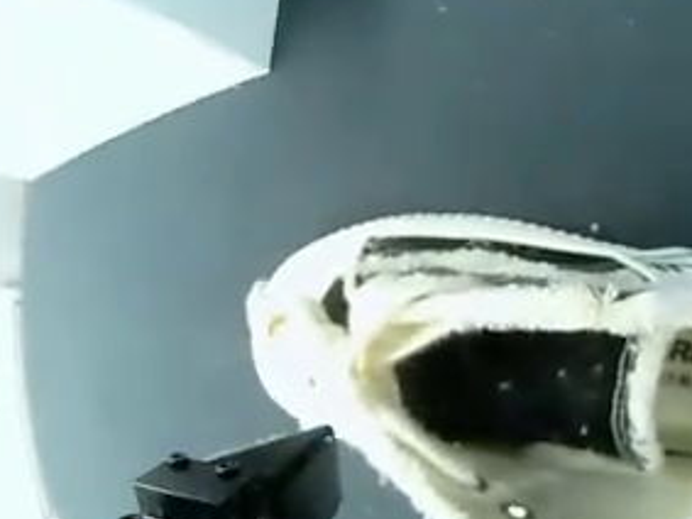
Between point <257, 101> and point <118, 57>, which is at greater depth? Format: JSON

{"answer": "point <257, 101>"}

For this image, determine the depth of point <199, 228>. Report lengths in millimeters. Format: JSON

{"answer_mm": 321}

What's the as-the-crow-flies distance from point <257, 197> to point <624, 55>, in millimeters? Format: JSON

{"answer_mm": 206}

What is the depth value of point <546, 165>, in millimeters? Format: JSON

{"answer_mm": 208}

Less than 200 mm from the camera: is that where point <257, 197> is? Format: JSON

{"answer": false}

